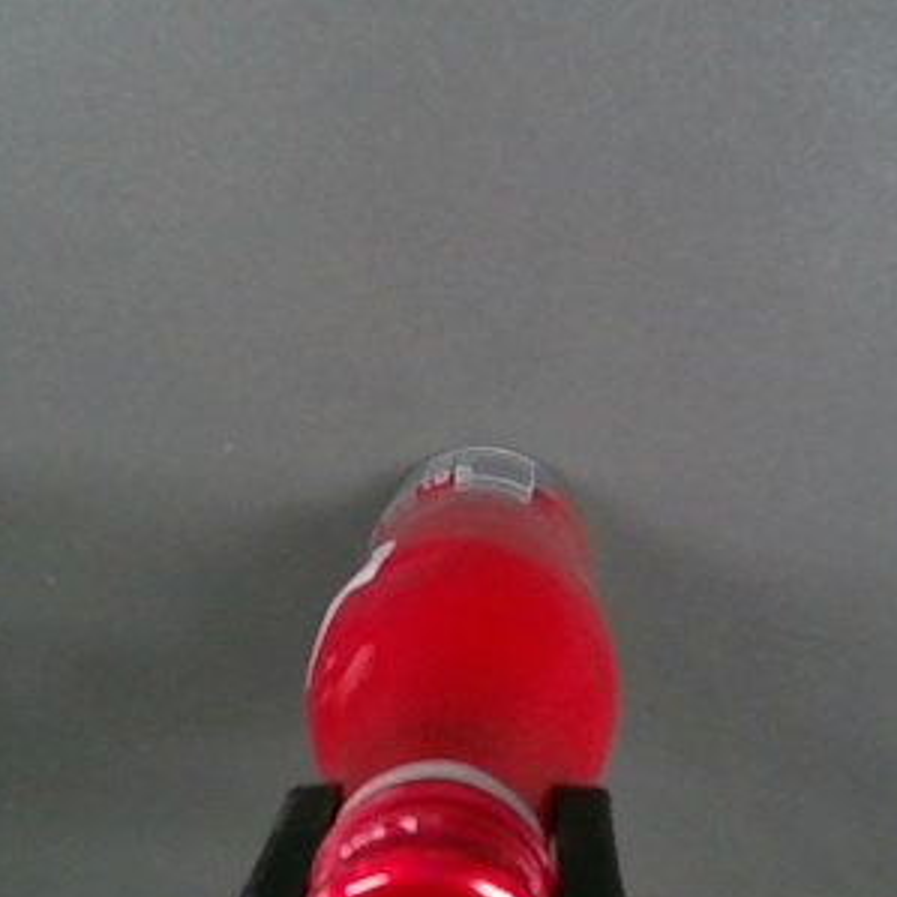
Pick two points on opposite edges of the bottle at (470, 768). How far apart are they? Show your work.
Actual size ≈ 4.0 cm
Opposite edges: (318, 761), (597, 774)
Apparent size = √((597 - 318)² + (774 - 761)²) = 279 px
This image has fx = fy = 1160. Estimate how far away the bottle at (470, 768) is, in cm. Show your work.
Distance from the camera = focal length × actual size / apparent size = 1160 × 4.0 / 279 = 16.6 cm
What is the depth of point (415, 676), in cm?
16.5
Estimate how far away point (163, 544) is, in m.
0.287
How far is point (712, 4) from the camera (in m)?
0.271
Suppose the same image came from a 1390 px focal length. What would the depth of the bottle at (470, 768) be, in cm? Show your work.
Distance from the camera = focal length × actual size / apparent size = 1390 × 4.0 / 279 = 19.9 cm
